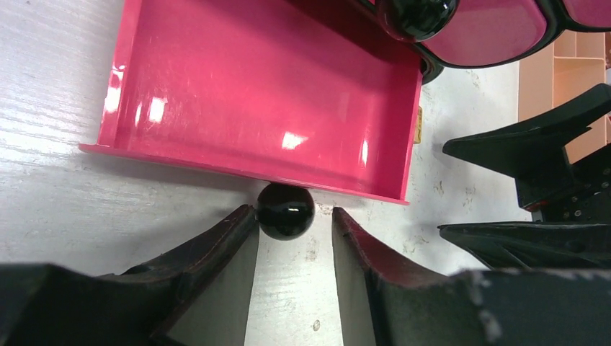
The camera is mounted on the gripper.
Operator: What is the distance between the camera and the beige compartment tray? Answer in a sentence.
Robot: The camera depth at the beige compartment tray is 0.480 metres.
